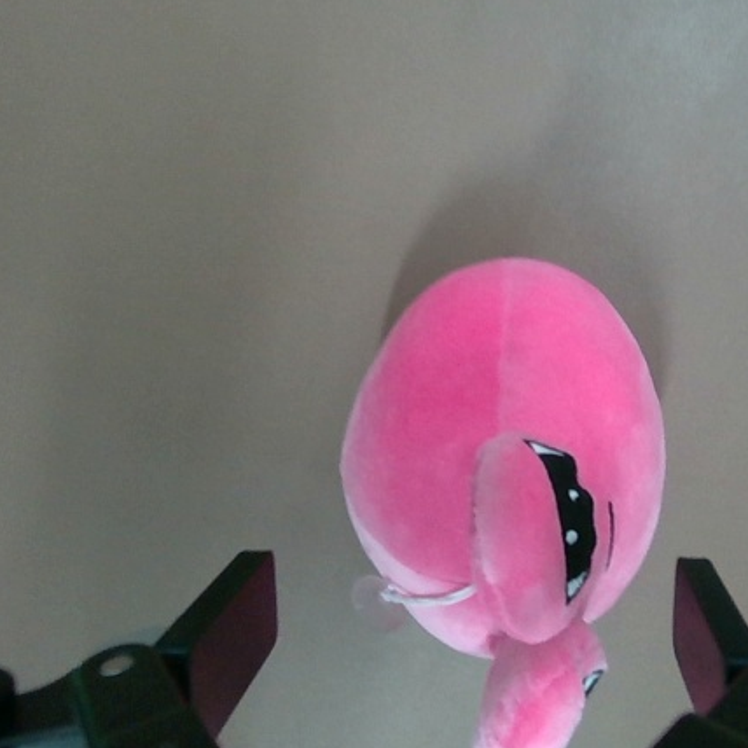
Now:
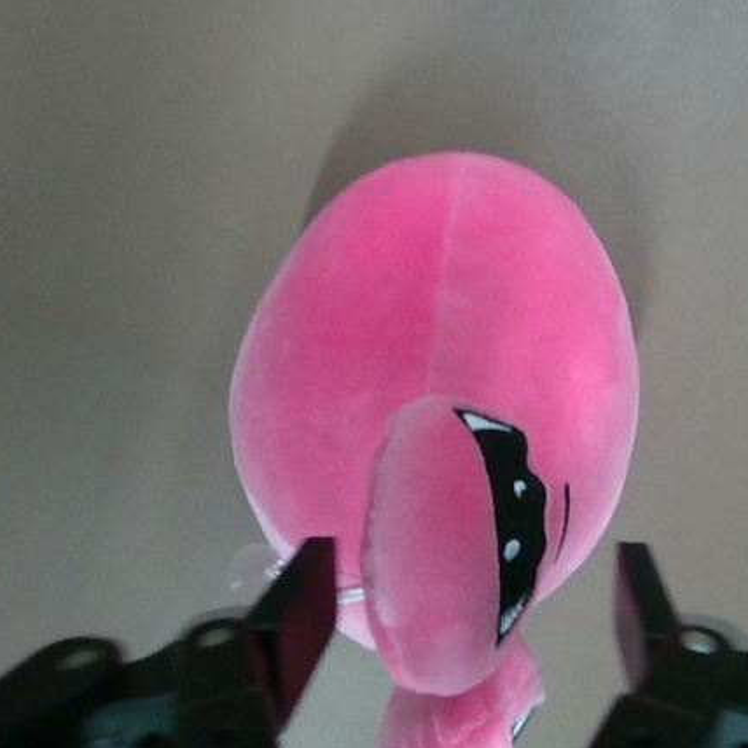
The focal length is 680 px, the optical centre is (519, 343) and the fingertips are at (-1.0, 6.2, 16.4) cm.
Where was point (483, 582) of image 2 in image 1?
[553, 553]
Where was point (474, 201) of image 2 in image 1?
[521, 295]
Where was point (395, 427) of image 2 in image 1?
[484, 453]
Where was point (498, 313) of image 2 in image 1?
[547, 376]
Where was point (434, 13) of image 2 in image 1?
[477, 155]
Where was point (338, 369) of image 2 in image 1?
[432, 426]
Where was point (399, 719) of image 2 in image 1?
[498, 680]
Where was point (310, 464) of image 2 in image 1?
[415, 498]
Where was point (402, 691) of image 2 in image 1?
[500, 655]
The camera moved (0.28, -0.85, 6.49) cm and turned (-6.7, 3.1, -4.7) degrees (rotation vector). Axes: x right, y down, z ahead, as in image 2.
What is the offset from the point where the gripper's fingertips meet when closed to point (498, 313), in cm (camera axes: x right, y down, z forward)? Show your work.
Same point in image 1: (547, 376)
Lens distortion: small
Without the rotation = (547, 376) rotated by (6.7, -3.1, 4.7) degrees = (511, 297)
Disparity in y = 297 - 313 = -16 px
Pixels from centre = 297 - 343 = -46 px
Depth = (focal length * move down - pixels from centre * move ahead) / disparity = (680 * (-0.85) - (-46) * 6.49) / (-16) = (-578 - (-298.54)) / (-16) = -279.46 / (-16) = 17.5 cm
Right of the camera = (x - centre x) * depth / focal length = (498 - 519) * 17.5 / 680 = -0.5 cm
Down from the camera = (y - centre y) * depth / focal length = (313 - 343) * 17.5 / 680 = -0.8 cm
Offset = (right, down, depth) - fingertips = (-0.5, -0.8, 17.5) - (-1.0, 6.2, 16.4) = (0.5, -7.0, 1.1) cm
If I closed now, would that point be between the fingertips? no
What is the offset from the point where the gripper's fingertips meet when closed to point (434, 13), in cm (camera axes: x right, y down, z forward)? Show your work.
Same point in image 1: (477, 155)
Lens distortion: small
Without the rotation = (477, 155) rotated by (6.7, -3.1, 4.7) degrees = (457, 61)
Disparity in y = 61 - 13 = 48 px
Pixels from centre = 61 - 343 = -282 px
Depth = (focal length * move down - pixels from centre * move ahead) / disparity = (680 * (-0.85) - (-282) * 6.49) / 48 = (-578 - (-1830.18)) / 48 = 1252.18 / 48 = 26.1 cm
Right of the camera = (x - centre x) * depth / focal length = (434 - 519) * 26.1 / 680 = -3.3 cm
Down from the camera = (y - centre y) * depth / focal length = (13 - 343) * 26.1 / 680 = -12.7 cm
Offset = (right, down, depth) - fingertips = (-3.3, -12.7, 26.1) - (-1.0, 6.2, 16.4) = (-2.3, -18.9, 9.7) cm
If I closed now, would that point be between the fingertips? no
